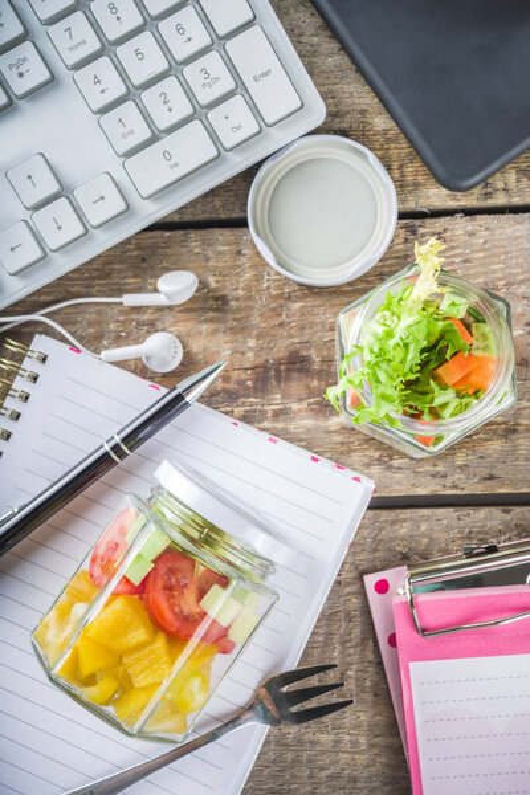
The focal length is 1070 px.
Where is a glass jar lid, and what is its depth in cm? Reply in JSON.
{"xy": [224, 510], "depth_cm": 40.4}
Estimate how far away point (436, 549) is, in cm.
44.5
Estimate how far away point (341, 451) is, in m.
0.445
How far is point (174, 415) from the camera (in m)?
0.432
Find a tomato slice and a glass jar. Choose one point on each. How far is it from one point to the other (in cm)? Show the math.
Tomato slice: pixel (183, 599), depth ≈ 40.9 cm
Glass jar: pixel (162, 604), depth ≈ 40.6 cm
Gap across the image ≈ 0.8 cm
Depth gap = 40.9 − 40.6 = 0.3 cm
Distance = √(gap across the image² + depth gap²) = √(0.8² + 0.3²) = 0.9 cm
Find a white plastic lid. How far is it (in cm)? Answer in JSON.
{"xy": [322, 210], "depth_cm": 43.3}
